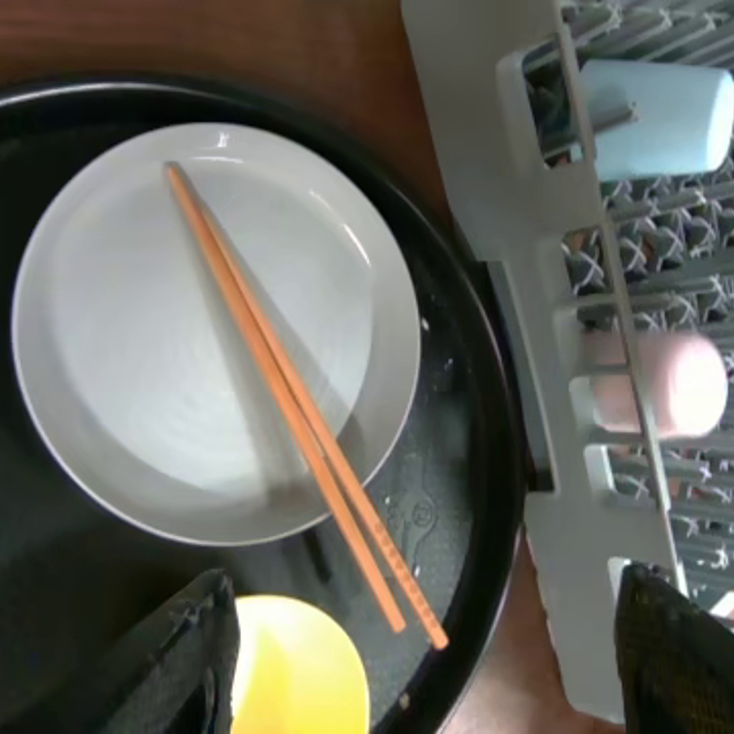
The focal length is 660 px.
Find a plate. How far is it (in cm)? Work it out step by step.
Location: (155, 416)
Endpoints: (62, 466), (366, 200)
Apparent span = sqrt((366 - 62)**2 + (466 - 200)**2) = 404 px
Actual span ~ 18.5 cm
Distance from the camera = focal length * actual span / apparent span = 660 * 18.5 / 404 = 30.2 cm
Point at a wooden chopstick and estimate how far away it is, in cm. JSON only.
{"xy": [219, 264], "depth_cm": 30.1}
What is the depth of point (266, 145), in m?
0.31
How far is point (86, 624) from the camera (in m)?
0.27
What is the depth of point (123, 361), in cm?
28.2
